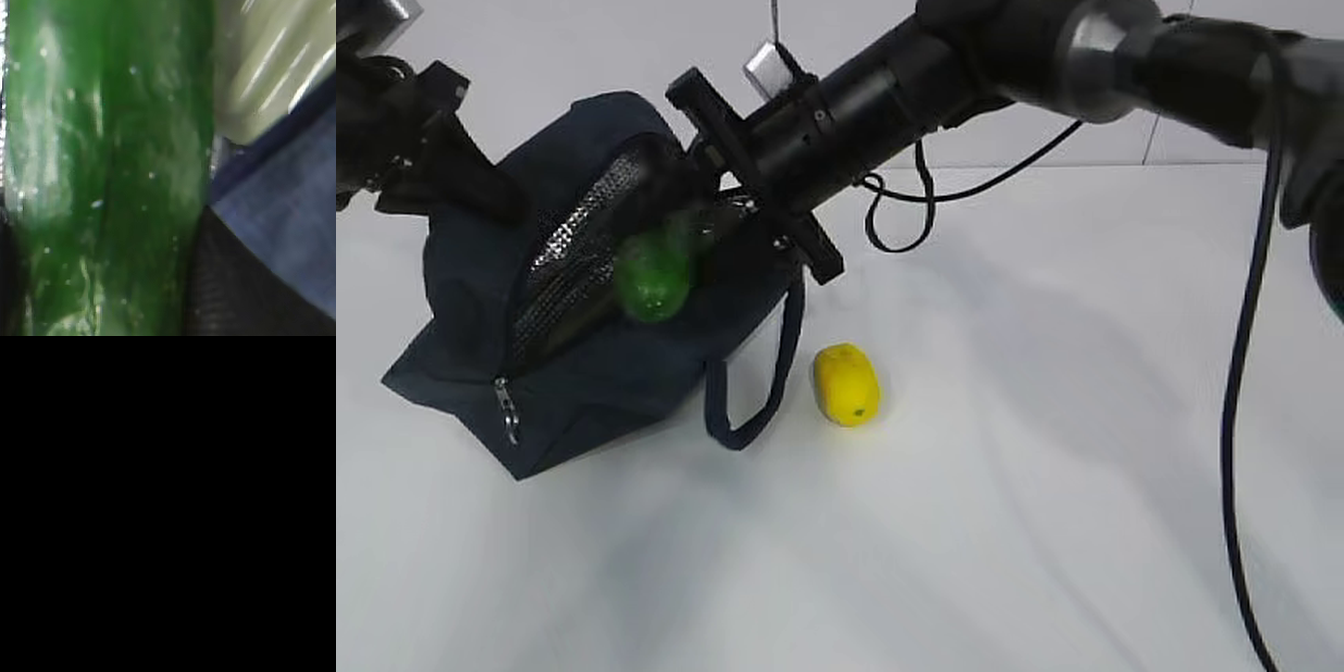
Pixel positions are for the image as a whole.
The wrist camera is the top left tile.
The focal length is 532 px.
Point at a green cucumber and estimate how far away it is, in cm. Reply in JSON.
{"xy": [108, 105], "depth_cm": 9.0}
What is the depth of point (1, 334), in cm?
10.1
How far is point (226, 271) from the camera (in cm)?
8.8
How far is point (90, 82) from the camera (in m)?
0.089
